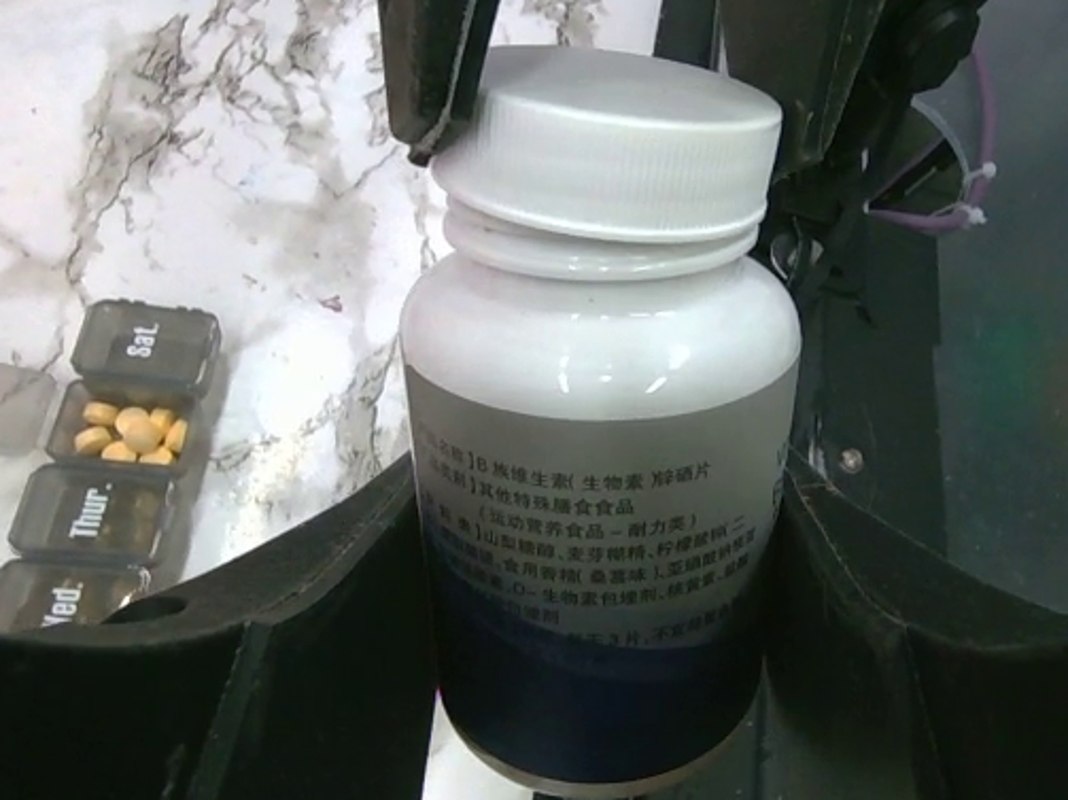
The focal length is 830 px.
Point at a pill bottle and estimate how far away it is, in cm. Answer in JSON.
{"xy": [601, 351], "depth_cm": 8.6}
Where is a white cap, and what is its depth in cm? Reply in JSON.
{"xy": [597, 145], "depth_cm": 7.9}
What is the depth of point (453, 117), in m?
0.08
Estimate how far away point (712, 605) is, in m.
0.10
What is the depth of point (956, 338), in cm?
40.7
